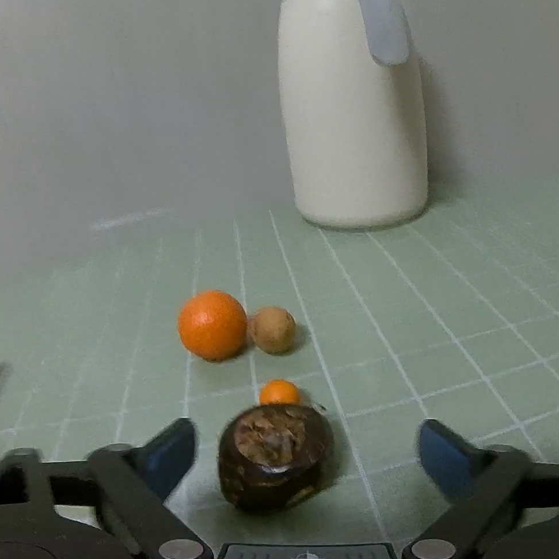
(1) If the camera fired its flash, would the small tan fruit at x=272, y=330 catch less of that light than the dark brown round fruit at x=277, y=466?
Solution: Yes.
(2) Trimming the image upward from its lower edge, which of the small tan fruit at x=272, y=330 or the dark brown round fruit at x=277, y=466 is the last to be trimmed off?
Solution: The small tan fruit.
